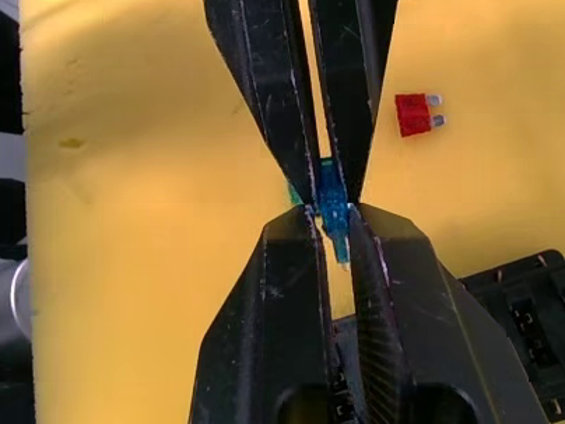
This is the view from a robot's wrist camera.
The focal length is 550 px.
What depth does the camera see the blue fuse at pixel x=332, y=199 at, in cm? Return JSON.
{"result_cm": 9.9}
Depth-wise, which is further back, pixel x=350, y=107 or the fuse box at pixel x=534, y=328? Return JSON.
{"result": "fuse box at pixel x=534, y=328"}
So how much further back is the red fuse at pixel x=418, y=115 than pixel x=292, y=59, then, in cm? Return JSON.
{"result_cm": 11.9}
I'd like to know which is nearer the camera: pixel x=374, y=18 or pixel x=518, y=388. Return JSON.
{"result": "pixel x=518, y=388"}
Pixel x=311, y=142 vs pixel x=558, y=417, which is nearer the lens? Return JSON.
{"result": "pixel x=311, y=142"}
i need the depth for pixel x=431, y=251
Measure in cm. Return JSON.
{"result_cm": 7.7}
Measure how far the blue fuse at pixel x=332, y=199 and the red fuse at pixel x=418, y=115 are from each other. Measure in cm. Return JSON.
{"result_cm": 13.0}
